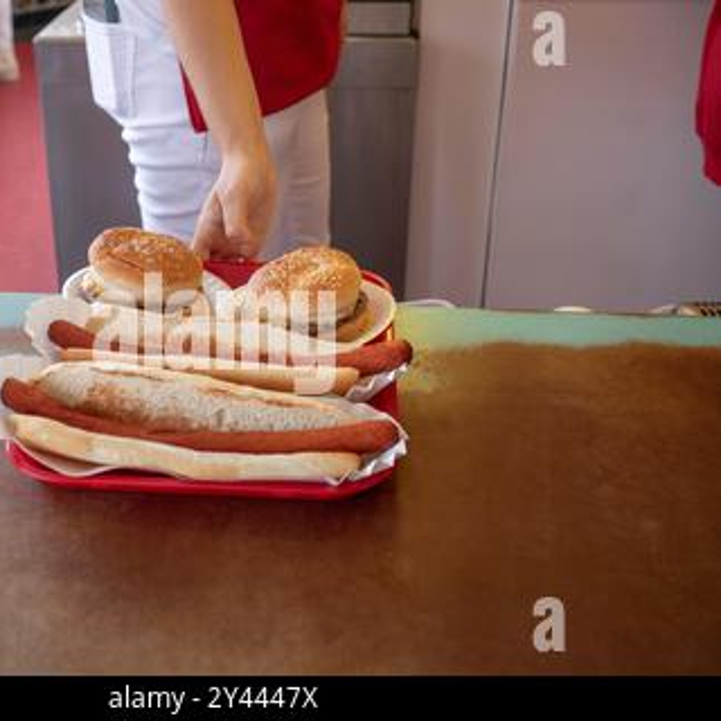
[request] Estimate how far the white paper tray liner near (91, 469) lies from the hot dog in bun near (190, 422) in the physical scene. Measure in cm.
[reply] 7.3cm
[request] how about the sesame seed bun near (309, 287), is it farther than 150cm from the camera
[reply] no
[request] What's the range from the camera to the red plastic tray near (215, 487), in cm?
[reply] 105.2cm
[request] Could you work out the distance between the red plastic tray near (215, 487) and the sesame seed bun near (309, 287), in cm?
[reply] 20.2cm
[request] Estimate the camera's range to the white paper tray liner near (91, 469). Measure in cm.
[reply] 106.7cm
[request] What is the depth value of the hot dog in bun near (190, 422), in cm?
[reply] 107.6cm
